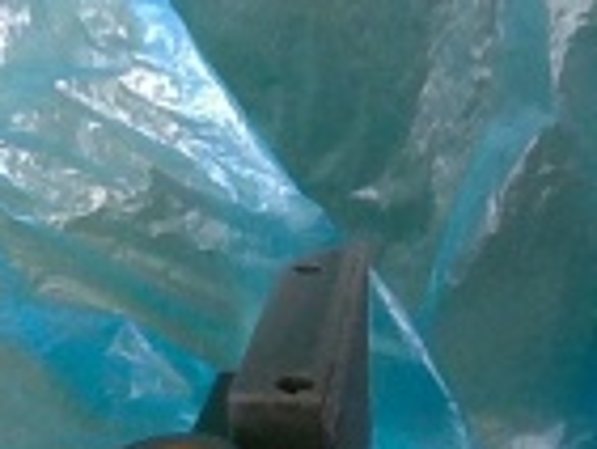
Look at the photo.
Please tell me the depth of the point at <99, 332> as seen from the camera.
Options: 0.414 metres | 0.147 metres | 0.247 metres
0.147 metres

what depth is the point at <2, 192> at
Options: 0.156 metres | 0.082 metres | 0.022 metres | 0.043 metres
0.156 metres

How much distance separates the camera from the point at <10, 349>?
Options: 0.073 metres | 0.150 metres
0.150 metres

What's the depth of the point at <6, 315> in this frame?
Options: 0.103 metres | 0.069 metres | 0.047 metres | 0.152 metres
0.152 metres

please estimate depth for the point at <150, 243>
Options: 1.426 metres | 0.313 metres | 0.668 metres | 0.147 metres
0.147 metres

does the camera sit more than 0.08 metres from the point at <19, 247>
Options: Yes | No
Yes

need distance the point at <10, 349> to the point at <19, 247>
0.016 metres

